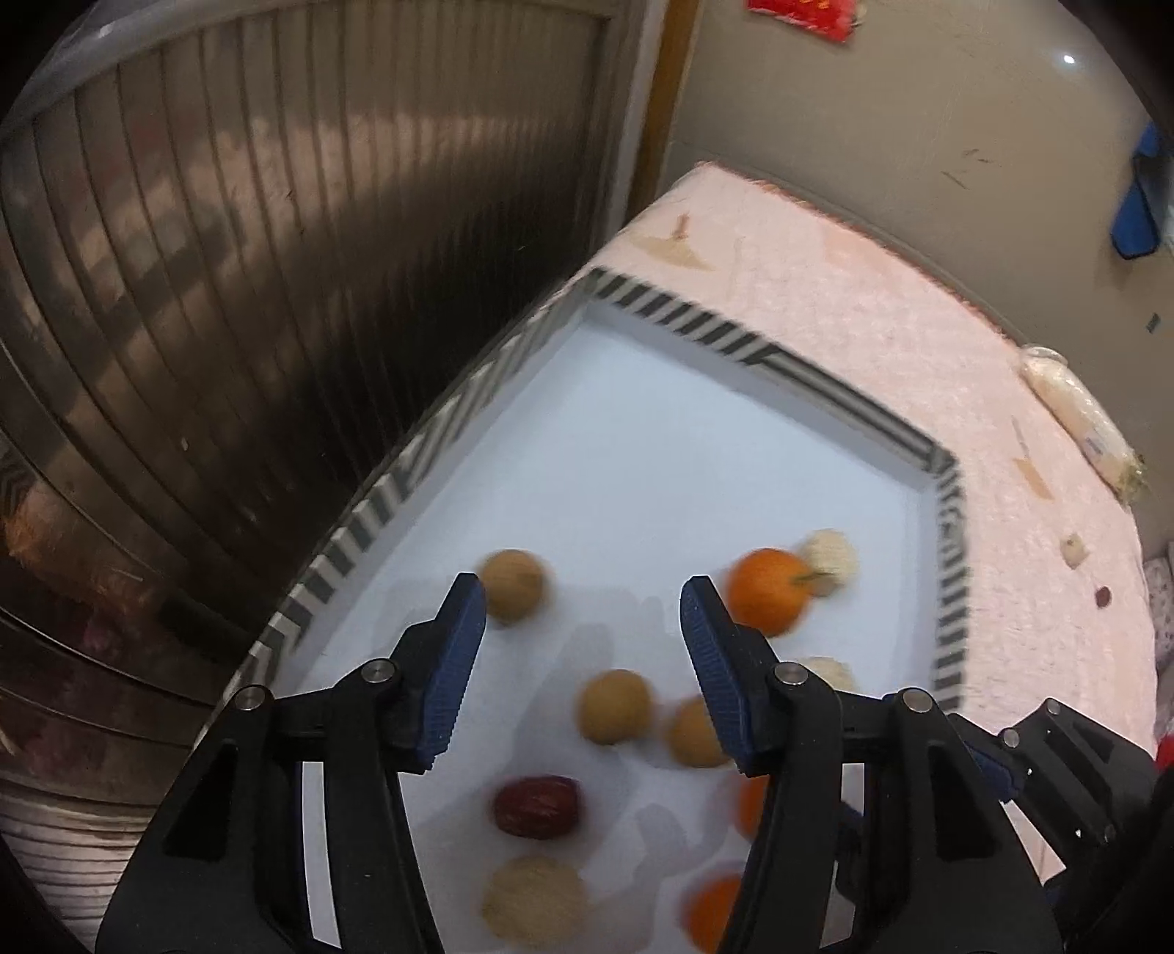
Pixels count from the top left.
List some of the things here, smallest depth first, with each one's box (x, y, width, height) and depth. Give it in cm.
1. red date: [492, 776, 88, 64], 10.2 cm
2. beige round cookie: [666, 696, 63, 72], 11.6 cm
3. beige round cookie: [577, 669, 75, 76], 11.7 cm
4. beige round cookie: [798, 656, 61, 37], 13.2 cm
5. beige round cookie: [477, 549, 70, 76], 13.3 cm
6. white striped tray: [225, 269, 744, 442], 15.8 cm
7. beige round cookie: [798, 529, 61, 68], 15.8 cm

